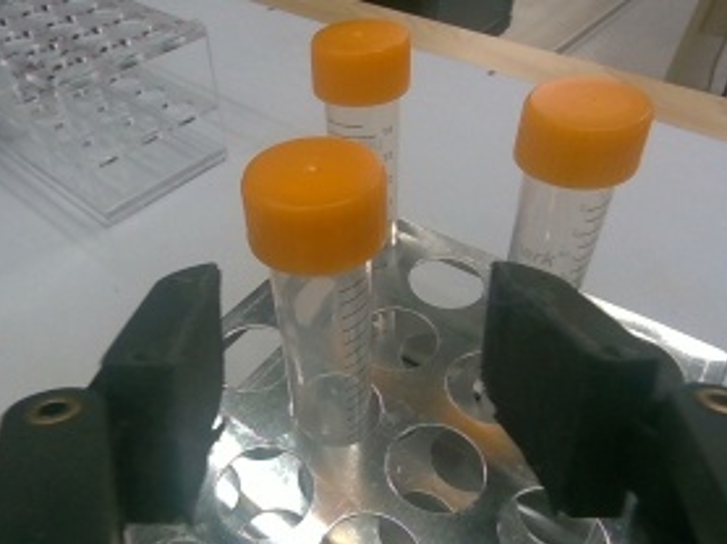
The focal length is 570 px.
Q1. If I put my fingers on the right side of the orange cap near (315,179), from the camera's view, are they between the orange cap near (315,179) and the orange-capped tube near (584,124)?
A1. Yes

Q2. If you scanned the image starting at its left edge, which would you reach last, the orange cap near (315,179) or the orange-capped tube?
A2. The orange-capped tube

